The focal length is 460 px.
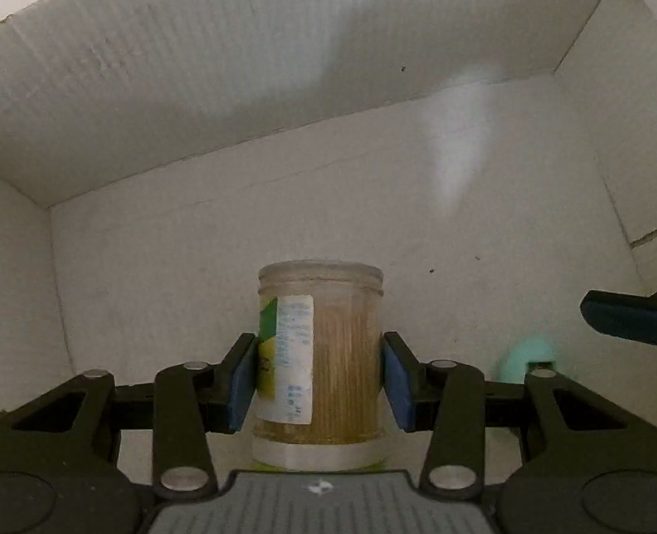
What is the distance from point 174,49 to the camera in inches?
5.23

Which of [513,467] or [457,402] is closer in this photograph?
[457,402]

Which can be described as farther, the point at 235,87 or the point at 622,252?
the point at 622,252

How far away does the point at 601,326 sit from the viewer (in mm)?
144

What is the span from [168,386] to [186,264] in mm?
102

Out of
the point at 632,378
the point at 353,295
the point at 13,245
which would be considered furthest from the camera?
the point at 632,378

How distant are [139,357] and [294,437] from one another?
8.9cm

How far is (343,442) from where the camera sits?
0.407ft

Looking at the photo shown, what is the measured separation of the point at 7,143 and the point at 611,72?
25.4 cm

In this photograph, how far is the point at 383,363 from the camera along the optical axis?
0.456 ft

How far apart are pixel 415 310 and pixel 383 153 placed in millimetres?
71

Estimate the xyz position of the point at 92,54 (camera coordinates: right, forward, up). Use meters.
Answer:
(-0.075, 0.120, 0.067)

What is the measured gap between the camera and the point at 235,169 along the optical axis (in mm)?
197

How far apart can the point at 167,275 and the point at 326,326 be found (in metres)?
0.090

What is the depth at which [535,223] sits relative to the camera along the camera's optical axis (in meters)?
0.193

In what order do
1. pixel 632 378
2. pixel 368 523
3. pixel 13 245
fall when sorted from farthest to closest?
pixel 632 378 > pixel 13 245 > pixel 368 523

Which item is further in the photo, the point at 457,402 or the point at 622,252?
the point at 622,252

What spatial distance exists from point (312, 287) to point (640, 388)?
0.167m

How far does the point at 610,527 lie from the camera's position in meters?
0.046

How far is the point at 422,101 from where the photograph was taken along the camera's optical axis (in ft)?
0.675

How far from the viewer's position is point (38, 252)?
174mm

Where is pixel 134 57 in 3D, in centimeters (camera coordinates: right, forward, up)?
(-6.4, 13.0, 6.8)

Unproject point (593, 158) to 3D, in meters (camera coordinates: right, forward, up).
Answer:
(0.133, 0.196, 0.052)
